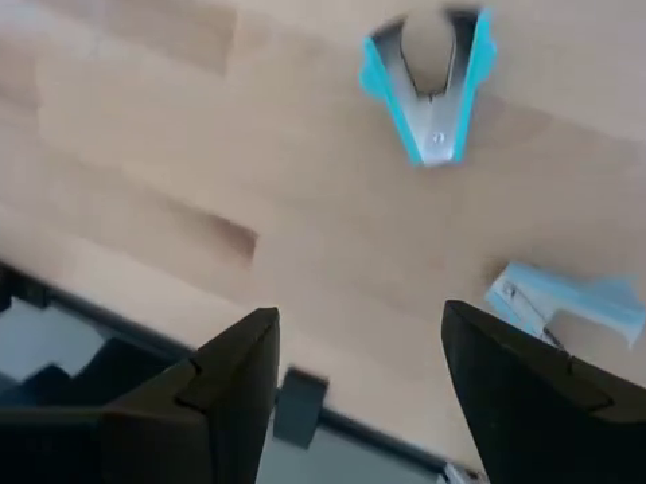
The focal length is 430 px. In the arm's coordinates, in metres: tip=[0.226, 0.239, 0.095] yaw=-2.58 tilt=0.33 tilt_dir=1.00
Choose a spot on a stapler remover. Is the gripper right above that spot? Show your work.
Stapler remover: pixel (427, 88)
Spot straight below the gripper: (405, 183)
Error right in the image: about 0.004 m
Error up in the image: about 0.041 m
Image right, in the arm's axes = (cos(yaw), sin(yaw)) = (cos(-2.58), sin(-2.58)) = (-0.846, -0.533)
Image up, in the arm's axes = (-sin(yaw), cos(yaw)) = (0.533, -0.846)
Move = error right * image right + error up * image up = 0.004 * (-0.846, -0.533) + 0.041 * (0.533, -0.846) = (0.018, -0.037) m
Target = tip + move = (0.226, 0.239) + (0.018, -0.037) = (0.244, 0.202) m
Distance to move = sqrt(0.018^2 + (-0.037)^2) = 0.041 m
Lined up (within 0.02 m)? 0.041 >= 0.02, so no
